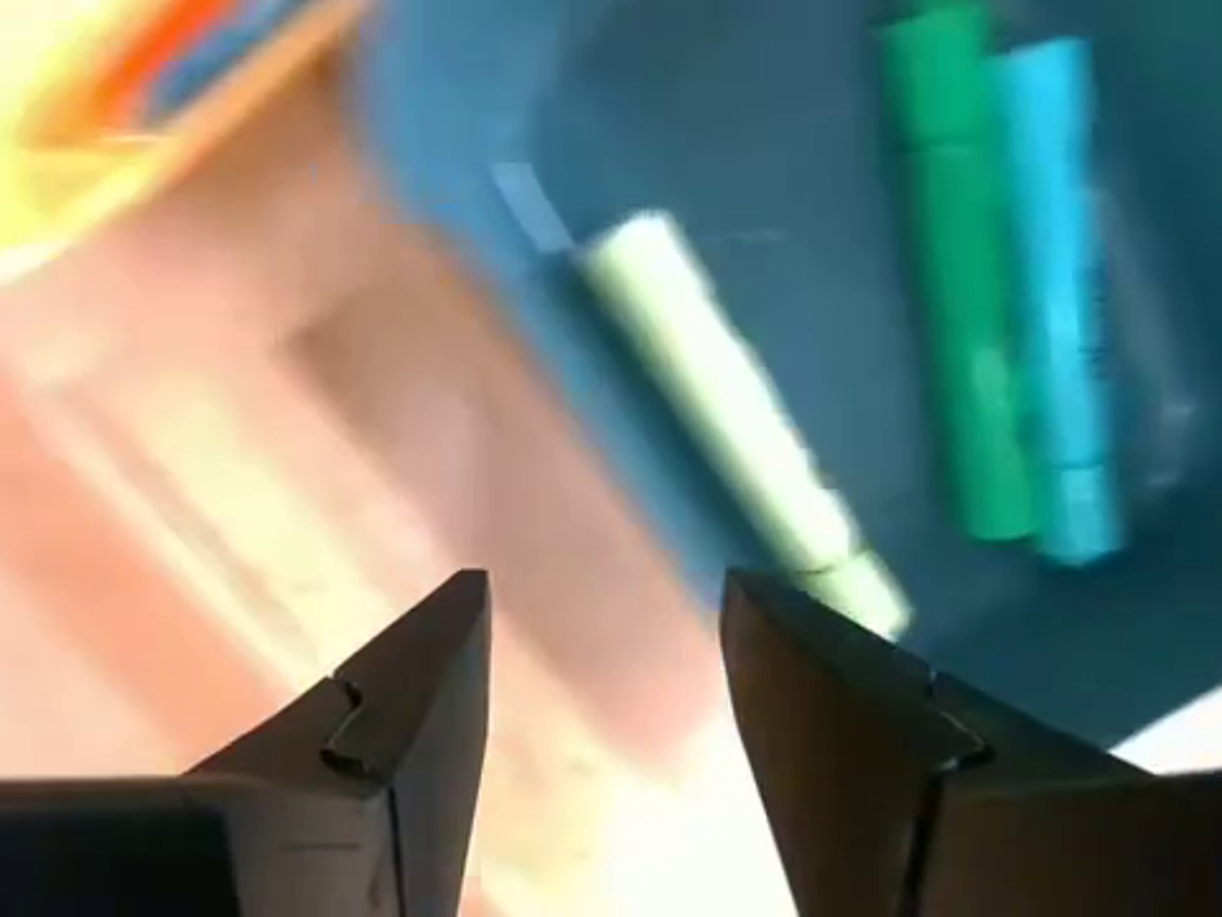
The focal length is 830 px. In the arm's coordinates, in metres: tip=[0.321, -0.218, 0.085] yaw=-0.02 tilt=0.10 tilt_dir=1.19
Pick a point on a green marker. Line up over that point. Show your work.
Green marker: at (938, 72)
Going straight down, the gripper lands at: (564, 433)
Offset right in the image ≈ 0.072 m
Offset up in the image ≈ 0.078 m
Image right, in the arm's axes = (cos(yaw), sin(yaw)) = (cos(-0.02), sin(-0.02)) = (1.000, -0.020)
Image up, in the arm's axes = (-sin(yaw), cos(yaw)) = (0.020, 1.000)
Move = offset right × image right + offset up × image up = 0.072 × (1.000, -0.020) + 0.078 × (0.020, 1.000) = (0.074, 0.077) m
Target = tip + move = (0.321, -0.218) + (0.074, 0.077) = (0.395, -0.141) m
Length of the move = √(0.074² + 0.077²) = 0.107 m
Lined up already (within 0.02 m)? 0.107 ≥ 0.02, so no
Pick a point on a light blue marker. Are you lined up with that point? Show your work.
Light blue marker: at (1045, 77)
Going straight down, the gripper lands at: (564, 433)
Offset right in the image ≈ 0.092 m
Offset up in the image ≈ 0.077 m
Image right, in the arm's axes = (cos(yaw), sin(yaw)) = (cos(-0.02), sin(-0.02)) = (1.000, -0.020)
Image up, in the arm's axes = (-sin(yaw), cos(yaw)) = (0.020, 1.000)
Move = offset right × image right + offset up × image up = 0.092 × (1.000, -0.020) + 0.077 × (0.020, 1.000) = (0.094, 0.075) m
Target = tip + move = (0.321, -0.218) + (0.094, 0.075) = (0.415, -0.143) m
Length of the move = √(0.094² + 0.075²) = 0.120 m
Lined up (within 0.02 m)? 0.120 ≥ 0.02, so no
